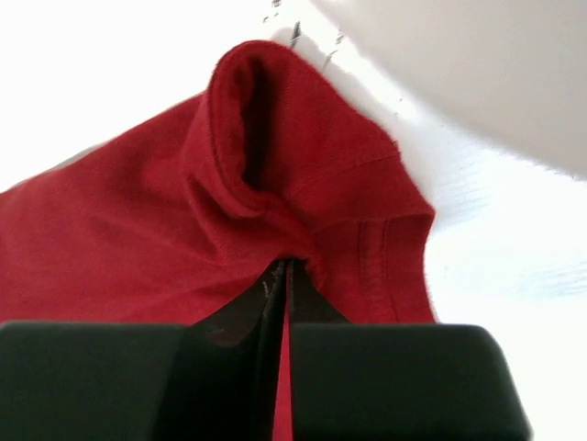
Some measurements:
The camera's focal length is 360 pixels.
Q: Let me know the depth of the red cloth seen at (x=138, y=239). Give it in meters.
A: 0.147 m.
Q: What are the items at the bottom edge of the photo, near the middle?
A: gripper fingers
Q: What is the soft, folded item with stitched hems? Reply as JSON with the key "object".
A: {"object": "cloth"}
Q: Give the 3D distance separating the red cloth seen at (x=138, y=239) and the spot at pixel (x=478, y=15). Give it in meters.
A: 0.142 m.
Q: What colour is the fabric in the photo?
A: red
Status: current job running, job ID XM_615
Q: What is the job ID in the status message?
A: XM_615
